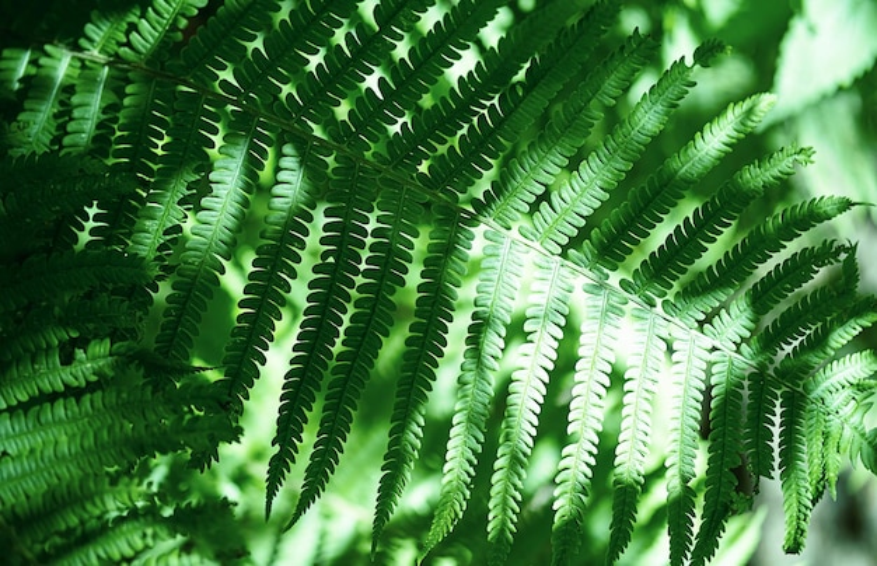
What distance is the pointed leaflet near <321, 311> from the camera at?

around 16in

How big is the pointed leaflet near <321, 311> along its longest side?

around 5in

